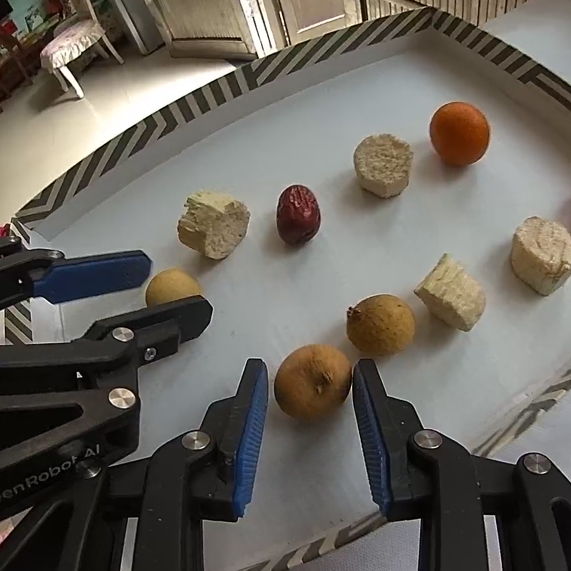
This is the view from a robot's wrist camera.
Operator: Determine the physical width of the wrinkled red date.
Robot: ~0.019 meters
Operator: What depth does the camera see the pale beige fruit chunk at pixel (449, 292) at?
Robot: ~0.118 meters
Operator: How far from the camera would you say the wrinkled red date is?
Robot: ~0.154 meters
